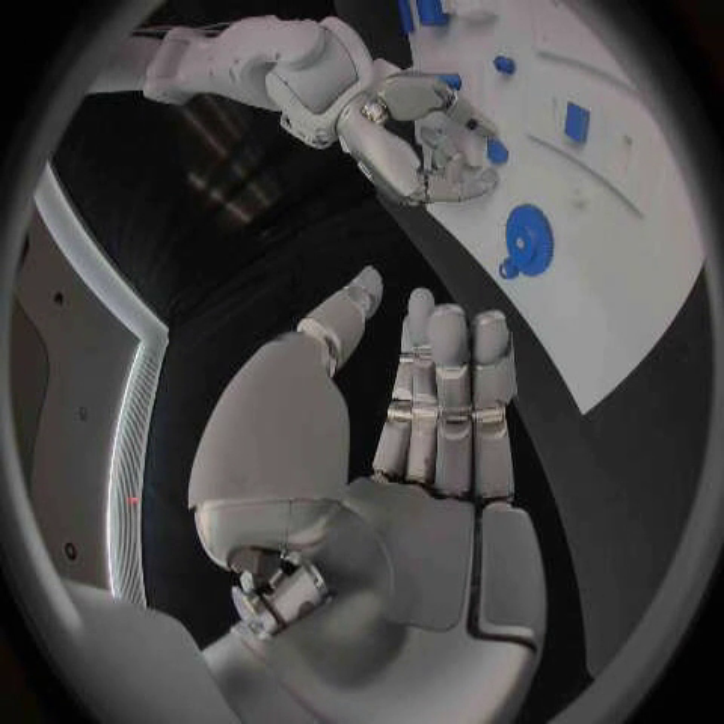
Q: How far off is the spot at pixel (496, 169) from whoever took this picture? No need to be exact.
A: 17 cm.
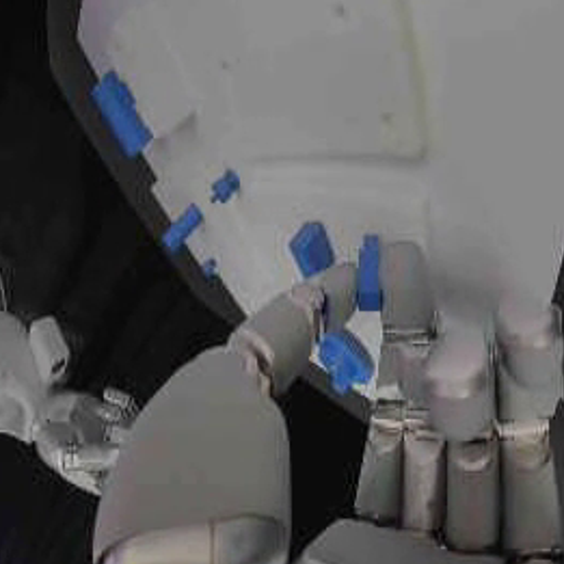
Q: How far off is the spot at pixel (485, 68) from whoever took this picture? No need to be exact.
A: 6 cm.
